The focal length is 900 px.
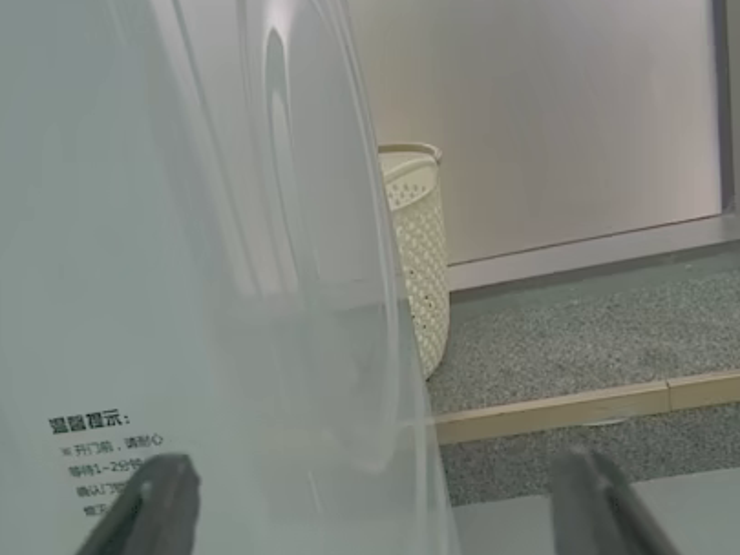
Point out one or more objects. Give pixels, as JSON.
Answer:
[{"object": "small pale bin", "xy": [410, 227]}]

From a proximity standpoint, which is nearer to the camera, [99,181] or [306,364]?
[99,181]

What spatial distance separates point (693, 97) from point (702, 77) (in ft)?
0.09

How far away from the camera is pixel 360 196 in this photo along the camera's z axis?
54.8cm

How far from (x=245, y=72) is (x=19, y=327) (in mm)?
123

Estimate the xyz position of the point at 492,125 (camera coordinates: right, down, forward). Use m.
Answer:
(0.161, -0.203, 1.224)

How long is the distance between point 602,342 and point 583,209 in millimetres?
272

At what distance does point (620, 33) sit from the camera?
3.859 feet

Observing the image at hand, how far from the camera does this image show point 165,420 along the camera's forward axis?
0.788 ft

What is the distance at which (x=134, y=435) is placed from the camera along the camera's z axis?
242mm

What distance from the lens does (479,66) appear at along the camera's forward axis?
119.9 cm

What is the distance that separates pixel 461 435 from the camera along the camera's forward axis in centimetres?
96.4

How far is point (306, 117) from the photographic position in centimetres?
40.3

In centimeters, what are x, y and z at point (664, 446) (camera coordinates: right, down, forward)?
(31.5, 18.3, 95.8)

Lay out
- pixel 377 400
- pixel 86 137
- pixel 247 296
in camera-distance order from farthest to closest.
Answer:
pixel 377 400 > pixel 247 296 > pixel 86 137

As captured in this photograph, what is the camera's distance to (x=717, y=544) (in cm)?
85.8

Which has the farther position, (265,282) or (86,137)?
(265,282)

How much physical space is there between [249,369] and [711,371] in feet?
2.59
